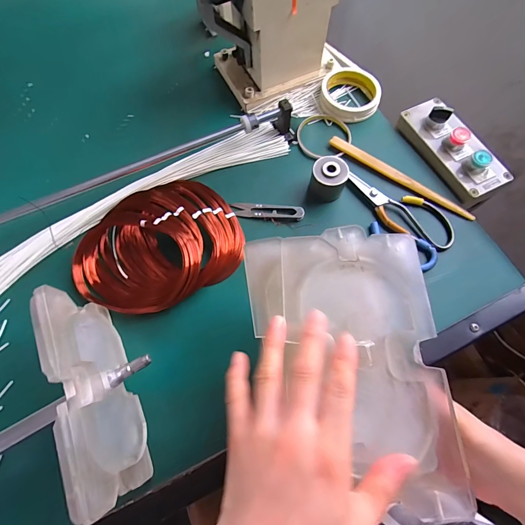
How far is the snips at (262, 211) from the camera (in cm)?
41.5
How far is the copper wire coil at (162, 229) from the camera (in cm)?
38.9
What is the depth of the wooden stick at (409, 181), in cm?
43.2
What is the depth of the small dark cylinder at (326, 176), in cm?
41.7
